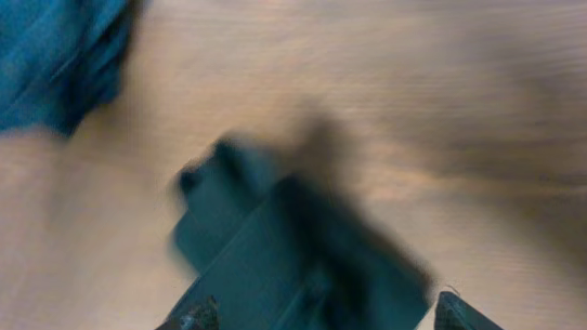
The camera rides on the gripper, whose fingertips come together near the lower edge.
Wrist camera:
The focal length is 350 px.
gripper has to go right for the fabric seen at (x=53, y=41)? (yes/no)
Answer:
No
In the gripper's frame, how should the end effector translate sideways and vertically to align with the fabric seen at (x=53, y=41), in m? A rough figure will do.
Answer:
It's 0.29 metres left and 0.06 metres up in the gripper's frame.
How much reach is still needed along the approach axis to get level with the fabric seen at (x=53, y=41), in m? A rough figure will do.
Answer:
Estimated 0.33 metres.
